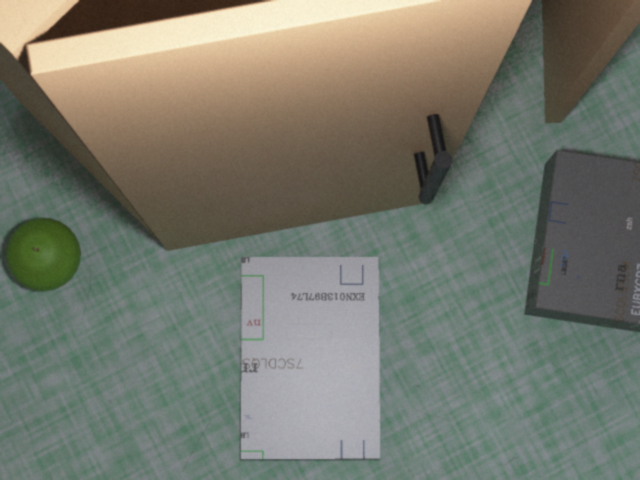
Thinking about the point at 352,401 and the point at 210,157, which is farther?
the point at 352,401

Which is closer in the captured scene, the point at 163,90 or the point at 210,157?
the point at 163,90

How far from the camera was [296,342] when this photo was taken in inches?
51.31

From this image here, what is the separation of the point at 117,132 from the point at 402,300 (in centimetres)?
53.5

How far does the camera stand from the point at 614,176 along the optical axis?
1.268 metres

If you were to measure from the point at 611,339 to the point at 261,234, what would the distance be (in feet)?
1.031

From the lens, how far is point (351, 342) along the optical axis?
4.277ft

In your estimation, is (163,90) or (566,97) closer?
(163,90)

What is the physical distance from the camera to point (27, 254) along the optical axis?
127.0 centimetres

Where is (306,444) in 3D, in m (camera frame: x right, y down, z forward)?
(-0.011, 0.172, 1.292)

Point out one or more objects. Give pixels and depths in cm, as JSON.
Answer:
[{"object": "book", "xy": [310, 358], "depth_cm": 130.2}]

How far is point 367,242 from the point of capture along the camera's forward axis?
4.362 ft

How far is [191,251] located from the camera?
4.357 ft

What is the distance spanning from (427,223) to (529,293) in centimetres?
10.7

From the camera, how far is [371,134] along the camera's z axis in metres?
0.973

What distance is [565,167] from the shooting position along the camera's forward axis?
1269mm

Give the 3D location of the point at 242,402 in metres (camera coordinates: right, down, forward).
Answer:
(-0.065, 0.137, 1.297)

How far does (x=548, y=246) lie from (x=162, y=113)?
53.3 cm
